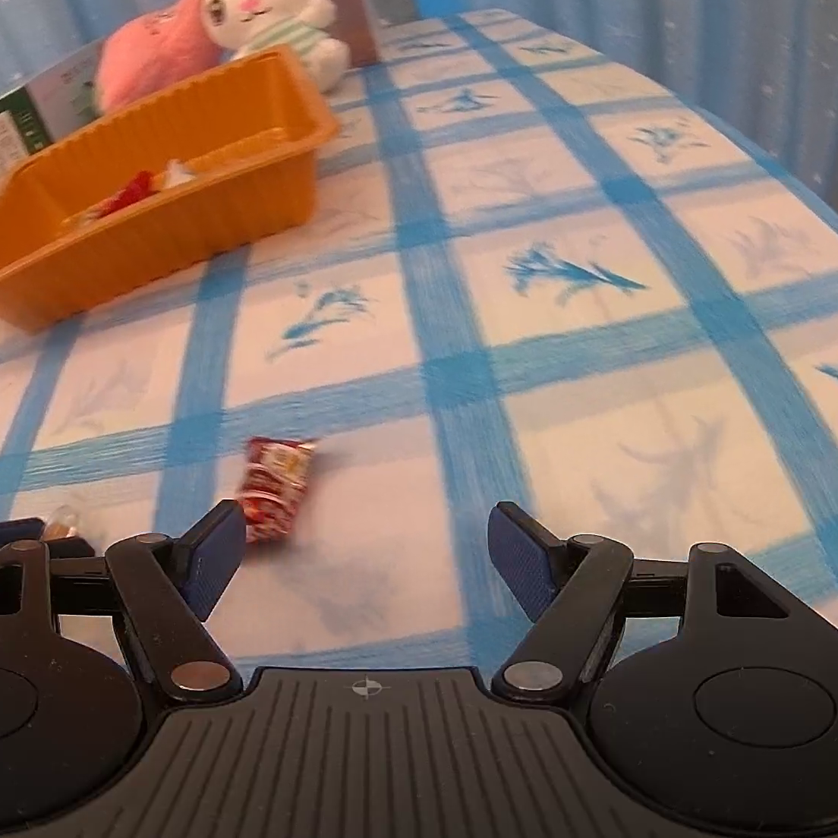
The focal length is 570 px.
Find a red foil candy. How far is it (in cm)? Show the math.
Location: (277, 486)
Edges: (240, 485), (302, 498)
Span in pixels = √((302 − 240)² + (498 − 485)²) = 63 px
Physical span ≈ 2.2 cm
Distance = focal length × physical span ÷ span in pixels = 570 × 2.2 ÷ 63 = 19.9 cm
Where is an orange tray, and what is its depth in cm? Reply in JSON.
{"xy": [140, 247], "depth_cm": 30.7}
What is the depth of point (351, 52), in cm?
52.7
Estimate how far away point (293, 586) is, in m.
0.180
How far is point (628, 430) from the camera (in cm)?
18.6
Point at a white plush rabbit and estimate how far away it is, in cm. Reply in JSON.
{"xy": [269, 15], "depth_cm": 43.4}
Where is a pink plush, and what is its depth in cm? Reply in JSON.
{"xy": [148, 57], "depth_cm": 51.2}
